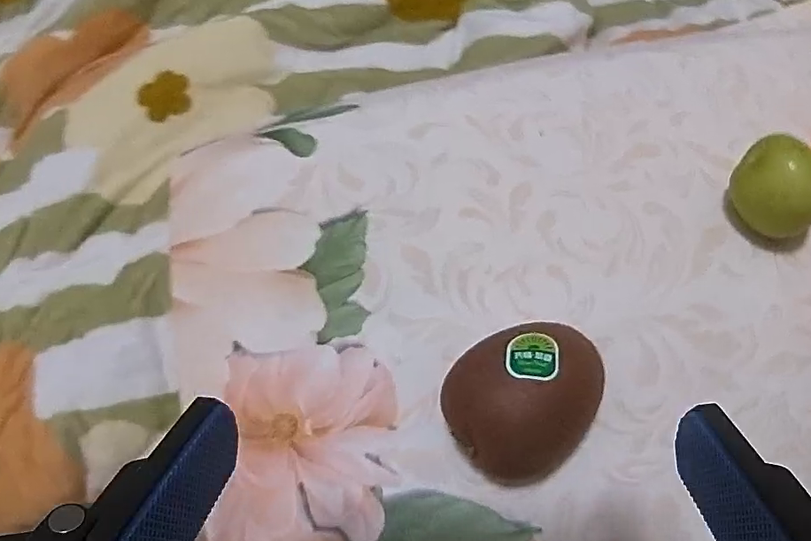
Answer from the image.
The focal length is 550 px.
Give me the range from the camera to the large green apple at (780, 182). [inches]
approx. 8.9 inches
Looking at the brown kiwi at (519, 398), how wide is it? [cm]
approx. 6.1 centimetres
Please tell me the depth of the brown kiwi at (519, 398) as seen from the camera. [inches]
approx. 7.0 inches
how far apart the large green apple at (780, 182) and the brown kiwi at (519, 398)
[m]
approx. 0.164 metres
